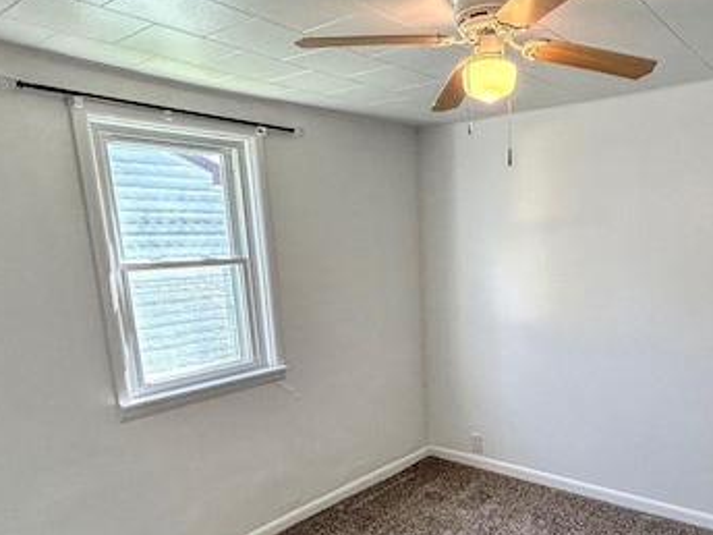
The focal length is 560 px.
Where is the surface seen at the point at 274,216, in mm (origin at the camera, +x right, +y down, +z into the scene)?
(-388, -236, 3051)

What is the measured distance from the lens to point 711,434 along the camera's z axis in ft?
8.13

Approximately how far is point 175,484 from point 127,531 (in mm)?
266

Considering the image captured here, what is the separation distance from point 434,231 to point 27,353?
7.60 feet

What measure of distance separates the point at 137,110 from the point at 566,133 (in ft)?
6.78

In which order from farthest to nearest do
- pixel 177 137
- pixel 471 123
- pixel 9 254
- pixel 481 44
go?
pixel 471 123
pixel 177 137
pixel 9 254
pixel 481 44

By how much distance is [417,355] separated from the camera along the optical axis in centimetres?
381

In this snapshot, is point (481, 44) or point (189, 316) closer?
point (481, 44)

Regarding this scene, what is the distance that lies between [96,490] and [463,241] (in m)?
2.37

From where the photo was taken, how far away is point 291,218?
3121 millimetres

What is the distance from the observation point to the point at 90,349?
2.42 metres

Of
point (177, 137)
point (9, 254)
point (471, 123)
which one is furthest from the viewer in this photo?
point (471, 123)

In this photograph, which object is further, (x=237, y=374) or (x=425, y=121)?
(x=425, y=121)

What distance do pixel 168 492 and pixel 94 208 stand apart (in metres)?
1.27

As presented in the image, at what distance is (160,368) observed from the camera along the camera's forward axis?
8.89 ft

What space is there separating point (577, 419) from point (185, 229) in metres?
2.33

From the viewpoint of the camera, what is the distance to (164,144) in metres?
2.77

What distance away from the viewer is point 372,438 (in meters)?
3.51

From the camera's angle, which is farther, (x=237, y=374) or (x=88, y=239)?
(x=237, y=374)

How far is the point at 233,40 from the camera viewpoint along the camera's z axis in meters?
2.16

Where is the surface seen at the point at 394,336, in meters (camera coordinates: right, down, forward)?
(0.27, 0.47, 3.65)

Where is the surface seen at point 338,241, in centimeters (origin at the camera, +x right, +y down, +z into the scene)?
(-7, -13, 333)

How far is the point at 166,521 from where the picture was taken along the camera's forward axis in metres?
2.59
